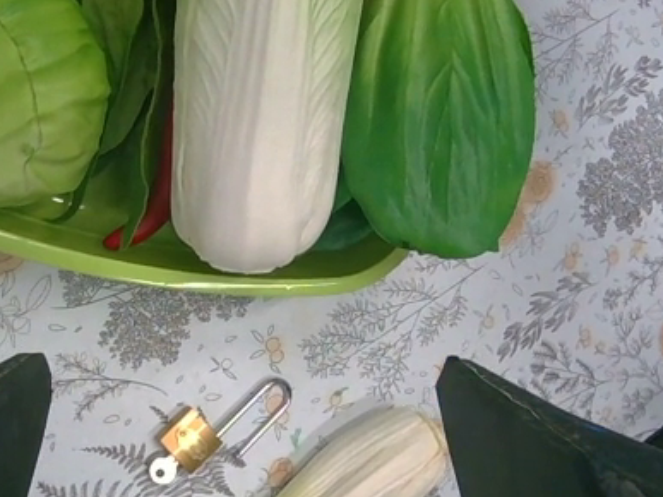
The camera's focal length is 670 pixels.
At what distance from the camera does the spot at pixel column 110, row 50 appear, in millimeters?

About 300mm from the camera.

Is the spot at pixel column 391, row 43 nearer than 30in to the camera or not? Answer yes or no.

Yes.

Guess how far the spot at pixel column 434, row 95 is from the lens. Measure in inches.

Estimated at 11.5in.

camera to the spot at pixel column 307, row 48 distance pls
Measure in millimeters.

The camera is 246mm from the spot at pixel column 307, row 48.

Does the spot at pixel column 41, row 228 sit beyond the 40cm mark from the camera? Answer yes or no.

No.

